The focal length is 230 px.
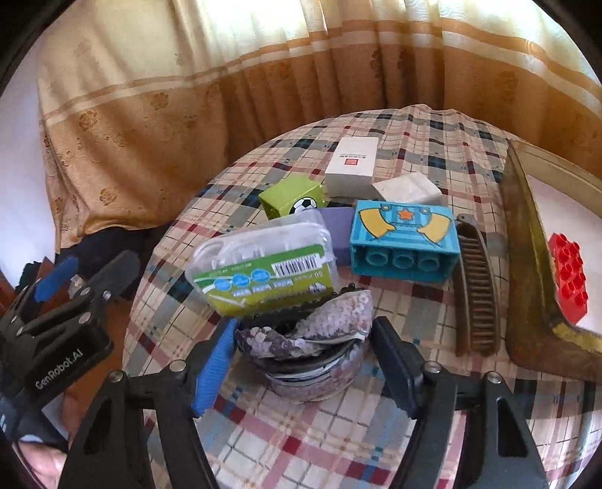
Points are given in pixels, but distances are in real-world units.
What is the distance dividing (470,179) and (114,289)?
30.3 centimetres

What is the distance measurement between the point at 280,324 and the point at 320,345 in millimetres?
23

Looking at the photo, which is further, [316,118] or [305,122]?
[305,122]

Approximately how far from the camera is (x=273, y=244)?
0.352ft

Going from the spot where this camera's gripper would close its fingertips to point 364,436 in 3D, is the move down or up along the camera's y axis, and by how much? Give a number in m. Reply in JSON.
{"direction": "down", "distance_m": 0.051}

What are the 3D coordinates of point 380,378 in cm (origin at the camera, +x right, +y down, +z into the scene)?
(4.0, 6.2, 10.5)

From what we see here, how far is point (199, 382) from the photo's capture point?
67 mm

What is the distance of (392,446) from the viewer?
0.262ft

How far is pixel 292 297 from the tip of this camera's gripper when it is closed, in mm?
20

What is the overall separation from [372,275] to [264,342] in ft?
0.27

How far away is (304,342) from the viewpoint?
9.4 centimetres

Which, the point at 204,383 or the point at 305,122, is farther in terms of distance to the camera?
the point at 305,122

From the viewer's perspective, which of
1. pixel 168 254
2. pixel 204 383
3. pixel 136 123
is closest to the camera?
pixel 204 383

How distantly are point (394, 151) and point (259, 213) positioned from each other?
0.17 meters

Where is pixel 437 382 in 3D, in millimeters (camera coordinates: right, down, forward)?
(45, 42, 61)

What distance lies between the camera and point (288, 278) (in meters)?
0.11

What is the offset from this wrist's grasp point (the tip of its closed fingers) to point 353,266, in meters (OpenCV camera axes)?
(0.030, -0.032, 0.013)

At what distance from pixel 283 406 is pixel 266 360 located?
0.03 m

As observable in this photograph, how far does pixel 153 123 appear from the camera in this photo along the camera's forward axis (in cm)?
66.6

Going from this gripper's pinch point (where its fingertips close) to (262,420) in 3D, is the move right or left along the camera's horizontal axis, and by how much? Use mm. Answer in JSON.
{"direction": "left", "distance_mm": 23}

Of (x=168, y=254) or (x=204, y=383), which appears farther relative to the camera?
(x=168, y=254)

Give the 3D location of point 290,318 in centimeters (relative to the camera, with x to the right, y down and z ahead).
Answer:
(-0.6, 2.8, 10.7)

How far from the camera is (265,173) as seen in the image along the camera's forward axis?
0.784 feet

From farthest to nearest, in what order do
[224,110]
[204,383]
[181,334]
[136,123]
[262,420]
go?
[224,110]
[136,123]
[181,334]
[262,420]
[204,383]

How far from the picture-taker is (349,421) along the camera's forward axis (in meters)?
0.09

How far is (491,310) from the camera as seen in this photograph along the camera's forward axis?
9.6 cm

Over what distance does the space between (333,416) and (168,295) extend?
147mm
